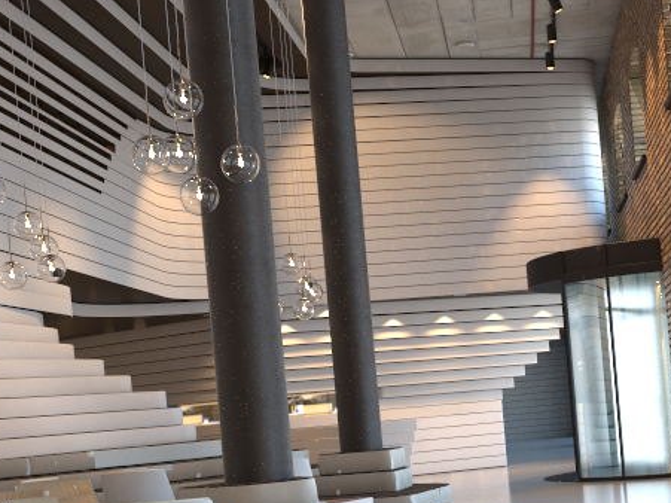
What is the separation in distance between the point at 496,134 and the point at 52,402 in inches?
385

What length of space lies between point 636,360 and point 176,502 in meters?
10.9

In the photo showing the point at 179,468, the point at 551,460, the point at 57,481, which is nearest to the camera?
the point at 57,481

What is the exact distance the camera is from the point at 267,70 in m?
18.5

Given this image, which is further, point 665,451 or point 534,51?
point 534,51

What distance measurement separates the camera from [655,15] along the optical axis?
1403cm

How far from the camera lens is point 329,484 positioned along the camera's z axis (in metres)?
11.1

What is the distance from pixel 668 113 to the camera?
13505 millimetres

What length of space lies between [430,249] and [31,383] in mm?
8687

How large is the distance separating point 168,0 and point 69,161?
2.10 metres

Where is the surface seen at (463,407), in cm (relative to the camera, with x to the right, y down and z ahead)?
(205, 249, 2092)

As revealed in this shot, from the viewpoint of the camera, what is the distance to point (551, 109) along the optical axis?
2006 centimetres

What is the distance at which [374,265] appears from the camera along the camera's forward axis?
19537 mm

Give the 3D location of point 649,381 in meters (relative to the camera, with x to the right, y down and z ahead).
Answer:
(3.63, 1.49, 14.91)

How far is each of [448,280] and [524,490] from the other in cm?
535

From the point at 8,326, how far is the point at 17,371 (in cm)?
55

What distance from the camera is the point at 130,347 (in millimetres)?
21411

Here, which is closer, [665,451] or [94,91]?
[665,451]

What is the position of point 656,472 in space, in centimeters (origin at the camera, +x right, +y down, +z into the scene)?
(371, 253, 1478)

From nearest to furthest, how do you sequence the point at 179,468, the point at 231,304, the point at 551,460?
the point at 231,304, the point at 179,468, the point at 551,460

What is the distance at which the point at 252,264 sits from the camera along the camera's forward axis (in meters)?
7.06

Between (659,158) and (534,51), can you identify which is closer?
(659,158)

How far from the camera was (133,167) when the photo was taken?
17697mm
